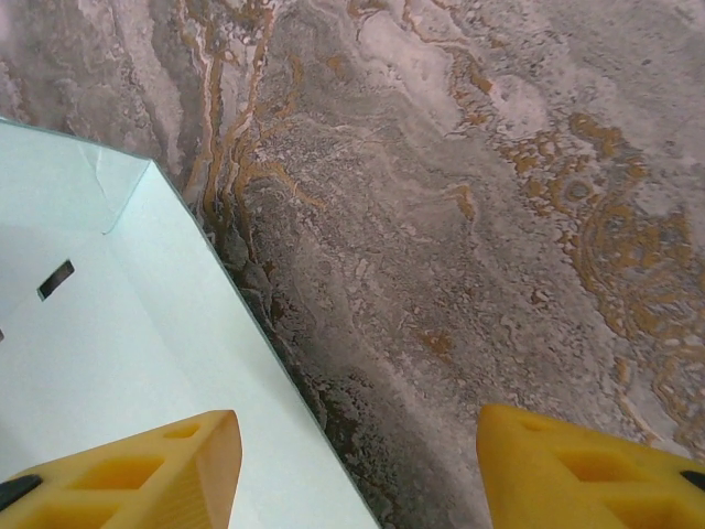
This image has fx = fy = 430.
The side-to-side move that centers the gripper on the blue card seen at column 99, row 320 is 9 cm to the left.
